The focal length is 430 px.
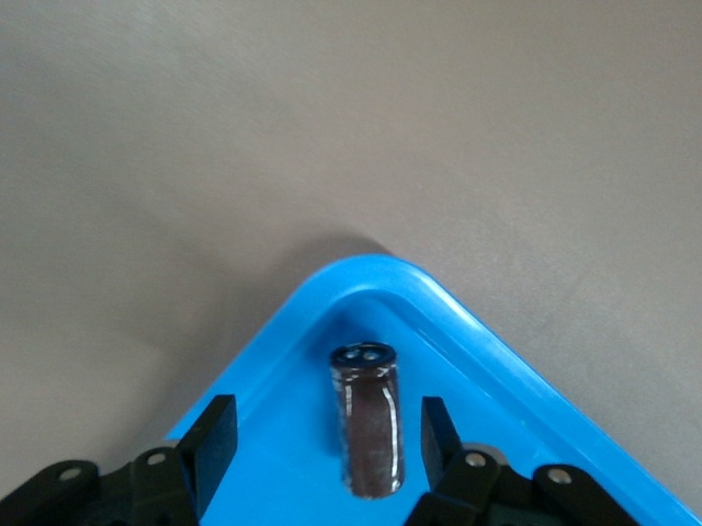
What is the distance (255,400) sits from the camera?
168 millimetres

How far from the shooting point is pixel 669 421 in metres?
0.216

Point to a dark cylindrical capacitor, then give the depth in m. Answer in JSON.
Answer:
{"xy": [368, 427], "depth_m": 0.170}

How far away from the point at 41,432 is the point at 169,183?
5.27 inches

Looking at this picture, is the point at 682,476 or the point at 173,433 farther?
the point at 682,476

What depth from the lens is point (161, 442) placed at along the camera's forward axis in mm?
207

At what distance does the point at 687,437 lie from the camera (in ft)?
0.717

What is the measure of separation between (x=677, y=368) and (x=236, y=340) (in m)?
0.218

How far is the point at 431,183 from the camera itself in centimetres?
18.8

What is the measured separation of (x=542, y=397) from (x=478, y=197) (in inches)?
3.48

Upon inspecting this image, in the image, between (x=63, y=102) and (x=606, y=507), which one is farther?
(x=63, y=102)

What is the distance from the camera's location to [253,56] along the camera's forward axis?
0.574 ft

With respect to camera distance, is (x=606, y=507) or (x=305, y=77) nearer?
(x=606, y=507)

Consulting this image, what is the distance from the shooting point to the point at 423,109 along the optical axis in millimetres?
182

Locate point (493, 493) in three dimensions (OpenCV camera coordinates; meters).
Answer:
(0.033, 0.054, 0.100)

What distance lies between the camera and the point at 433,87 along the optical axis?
0.181 metres

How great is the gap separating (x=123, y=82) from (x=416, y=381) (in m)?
0.183

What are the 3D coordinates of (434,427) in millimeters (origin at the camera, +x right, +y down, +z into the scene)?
(25, 50, 131)
